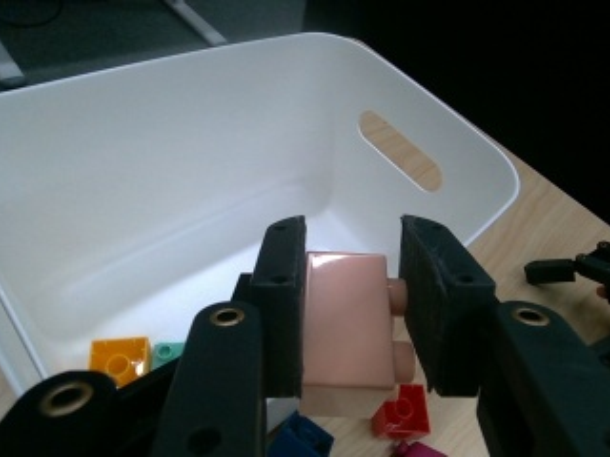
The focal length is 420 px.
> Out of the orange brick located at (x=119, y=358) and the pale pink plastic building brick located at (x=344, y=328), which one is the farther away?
The orange brick
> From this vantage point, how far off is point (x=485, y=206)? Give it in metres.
0.255m
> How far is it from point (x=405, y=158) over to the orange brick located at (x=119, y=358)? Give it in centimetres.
35.0cm
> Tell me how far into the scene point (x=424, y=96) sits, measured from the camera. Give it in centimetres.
27.0cm
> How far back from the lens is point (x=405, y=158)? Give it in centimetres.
46.4cm
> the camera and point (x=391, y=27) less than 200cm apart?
Yes
